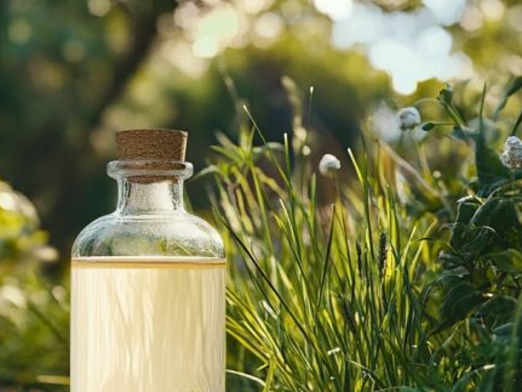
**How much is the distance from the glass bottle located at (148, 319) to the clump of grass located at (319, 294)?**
Just about 10.8 centimetres.

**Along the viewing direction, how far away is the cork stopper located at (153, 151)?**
That's 75.5 centimetres.

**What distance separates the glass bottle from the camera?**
Approximately 74.2 centimetres.

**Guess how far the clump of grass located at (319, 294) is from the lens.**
78.0 centimetres.

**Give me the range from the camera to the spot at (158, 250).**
It's roughly 76.5 centimetres from the lens.

